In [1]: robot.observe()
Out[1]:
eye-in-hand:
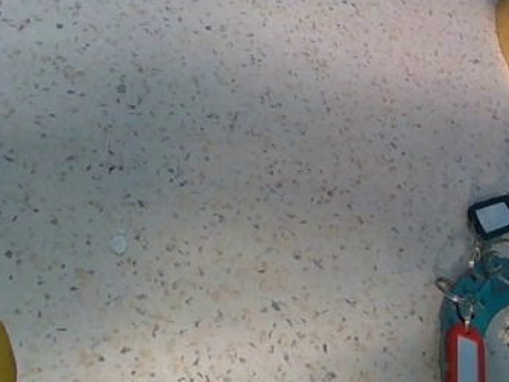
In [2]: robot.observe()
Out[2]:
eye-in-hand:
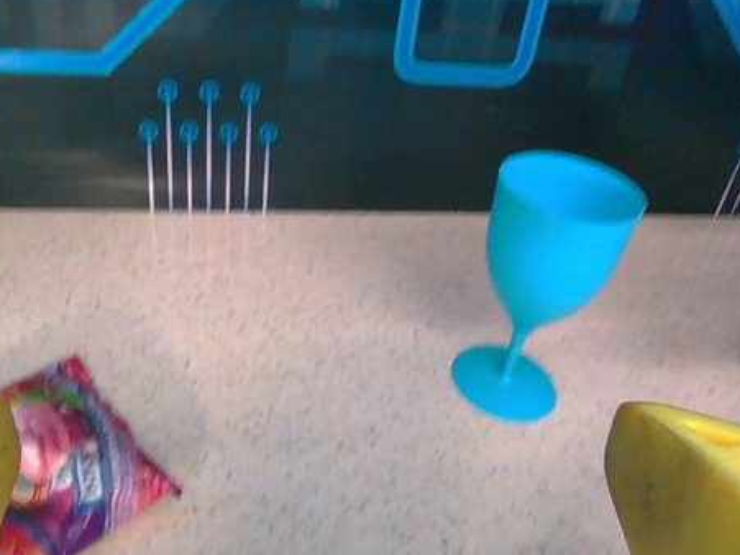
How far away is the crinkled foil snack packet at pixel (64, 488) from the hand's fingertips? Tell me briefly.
approx 30.0cm

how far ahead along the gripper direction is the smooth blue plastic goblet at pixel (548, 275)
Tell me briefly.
Around 24.4cm to go.

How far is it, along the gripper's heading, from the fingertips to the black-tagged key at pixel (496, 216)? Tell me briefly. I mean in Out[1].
Around 22.8cm forward.

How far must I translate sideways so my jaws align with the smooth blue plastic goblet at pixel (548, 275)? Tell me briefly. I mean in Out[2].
About 13.7cm to the right, I think.

